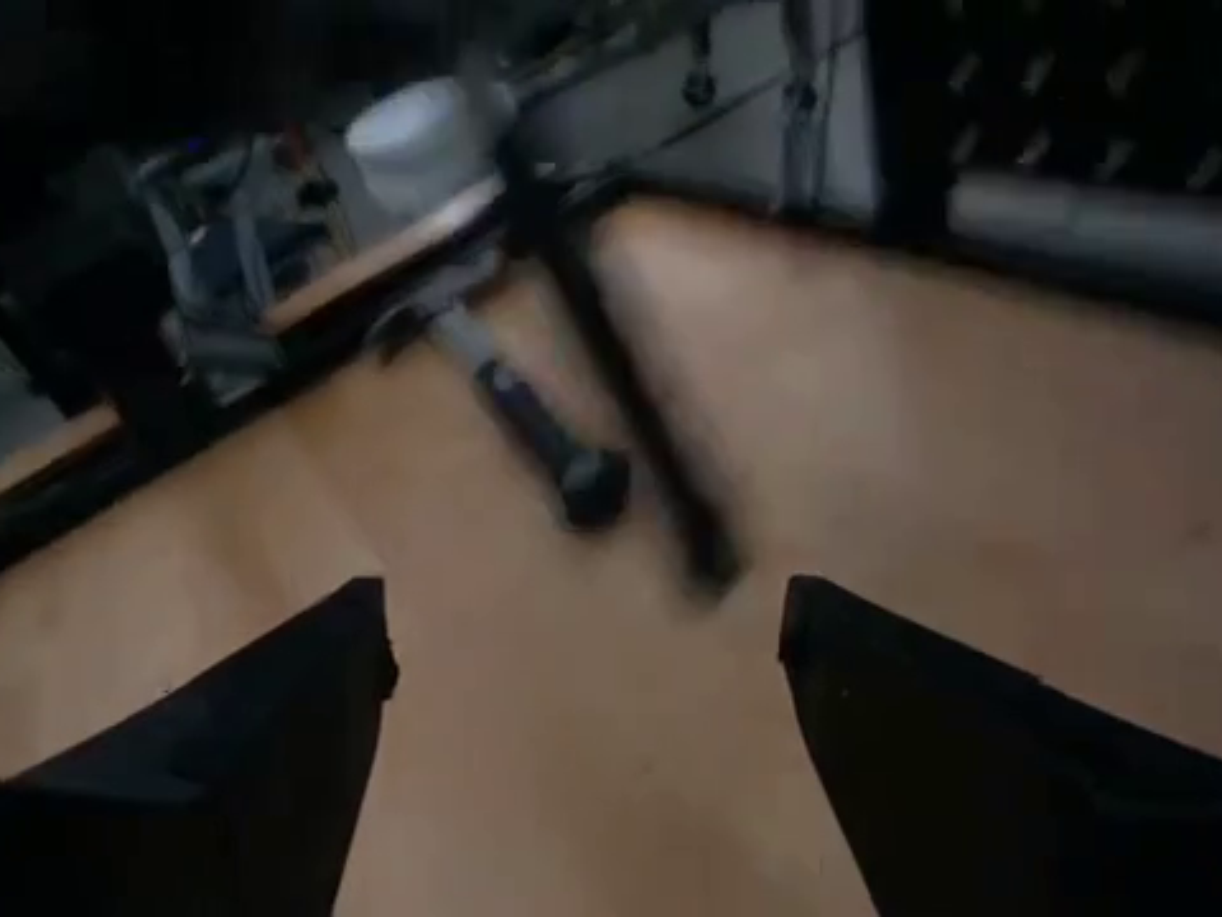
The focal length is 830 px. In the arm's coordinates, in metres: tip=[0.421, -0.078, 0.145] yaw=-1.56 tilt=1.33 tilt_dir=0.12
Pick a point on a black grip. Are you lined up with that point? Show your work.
Black grip: at (558, 459)
Spot straight below the gripper: below the picture
Gap right in the picture ≈ -0.040 m
Gap up in the picture ≈ 0.219 m
Picture right, in the arm's axes = (cos(yaw), sin(yaw)) = (cos(-1.56), sin(-1.56)) = (0.011, -1.000)
Picture up, in the arm's axes = (-sin(yaw), cos(yaw)) = (1.000, 0.011)
Move = gap right * picture right + gap up * picture up = -0.040 * (0.011, -1.000) + 0.219 * (1.000, 0.011) = (0.219, 0.042) m
Target = tip + move = (0.421, -0.078) + (0.219, 0.042) = (0.640, -0.036) m
Length of the move = sqrt(0.219^2 + 0.042^2) = 0.223 m
Lined up (within 0.02 m)? 0.223 >= 0.02, so no
